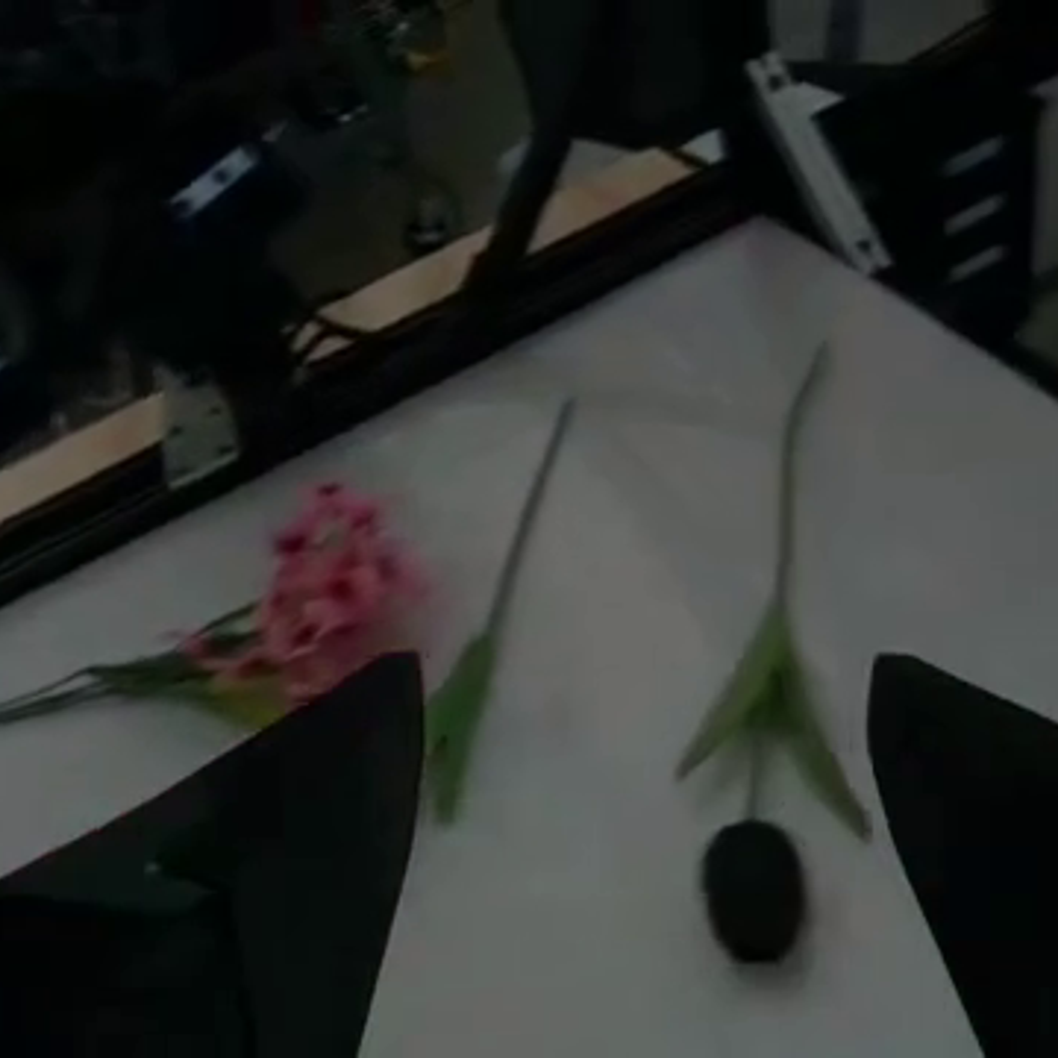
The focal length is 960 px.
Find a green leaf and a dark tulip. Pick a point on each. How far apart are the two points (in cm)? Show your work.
Green leaf: pixel (747, 692), depth ≈ 39.1 cm
Dark tulip: pixel (753, 865), depth ≈ 32.4 cm
Gap in the image plane ≈ 4.9 cm
Depth gap = 39.1 - 32.4 = 6.7 cm
Straight-line distance = √(gap in the image plane² + depth gap²) = √(4.9² + 6.7²) = 8.3 cm
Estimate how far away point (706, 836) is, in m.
0.361
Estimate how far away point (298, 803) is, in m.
0.069
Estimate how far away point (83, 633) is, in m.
0.566
